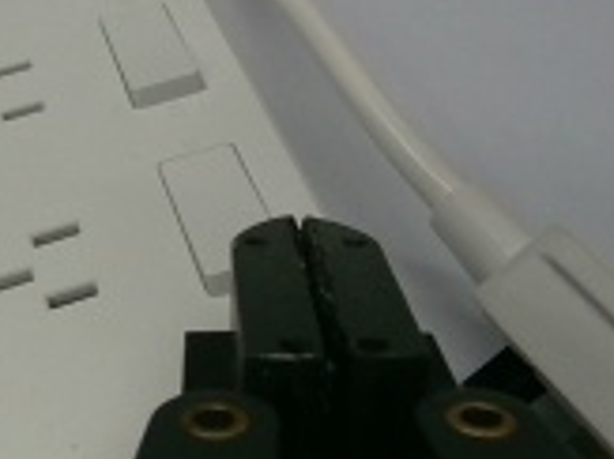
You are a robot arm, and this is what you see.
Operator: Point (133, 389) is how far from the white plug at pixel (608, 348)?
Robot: around 63 mm
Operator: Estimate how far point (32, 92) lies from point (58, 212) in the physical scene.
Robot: around 31 mm
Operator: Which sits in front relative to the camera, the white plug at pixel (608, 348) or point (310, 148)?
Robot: the white plug at pixel (608, 348)
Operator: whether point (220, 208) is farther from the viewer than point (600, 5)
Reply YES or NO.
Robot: NO
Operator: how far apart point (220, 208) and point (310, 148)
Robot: around 48 mm
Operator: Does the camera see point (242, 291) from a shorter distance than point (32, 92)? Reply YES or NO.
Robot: YES
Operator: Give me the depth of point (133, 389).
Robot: around 113 mm
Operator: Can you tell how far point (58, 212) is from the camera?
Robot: around 132 mm
